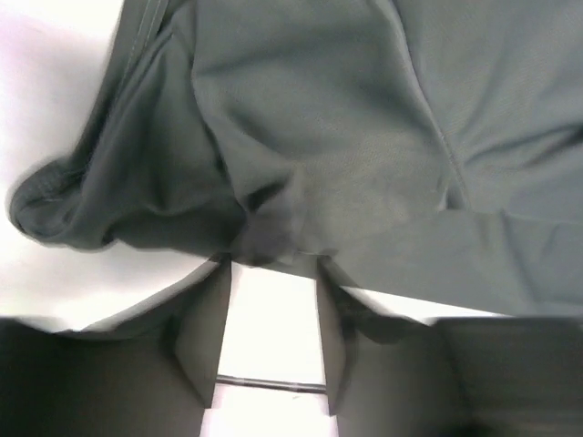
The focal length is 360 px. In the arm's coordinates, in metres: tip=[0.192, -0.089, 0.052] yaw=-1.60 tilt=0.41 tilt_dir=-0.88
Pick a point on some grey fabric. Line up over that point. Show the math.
Grey fabric: pixel (399, 136)
Spot straight below the gripper: (255, 224)
Offset right in the picture ≈ 0.066 m
Offset up in the picture ≈ 0.040 m
Picture right, in the arm's axes = (cos(yaw), sin(yaw)) = (cos(-1.60), sin(-1.60)) = (-0.029, -1.000)
Picture up, in the arm's axes = (-sin(yaw), cos(yaw)) = (1.000, -0.029)
Move = offset right × picture right + offset up × picture up = 0.066 × (-0.029, -1.000) + 0.040 × (1.000, -0.029) = (0.038, -0.067) m
Target = tip + move = (0.192, -0.089) + (0.038, -0.067) = (0.230, -0.156) m
Distance to move = √(0.038² + (-0.067)²) = 0.077 m
Lined up already (within 0.02 m)? 0.077 ≥ 0.02, so no
